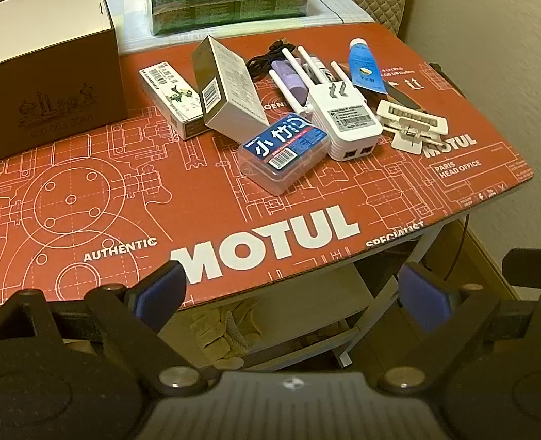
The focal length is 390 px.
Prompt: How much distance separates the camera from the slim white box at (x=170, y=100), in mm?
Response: 405

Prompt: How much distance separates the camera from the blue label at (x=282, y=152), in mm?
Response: 361

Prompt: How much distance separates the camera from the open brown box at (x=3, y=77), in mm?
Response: 298

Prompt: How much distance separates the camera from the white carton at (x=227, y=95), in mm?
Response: 355

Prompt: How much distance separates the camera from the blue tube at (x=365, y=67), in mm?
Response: 476

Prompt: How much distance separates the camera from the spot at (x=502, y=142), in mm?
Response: 443

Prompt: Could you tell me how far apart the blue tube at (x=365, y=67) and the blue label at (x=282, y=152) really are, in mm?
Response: 214

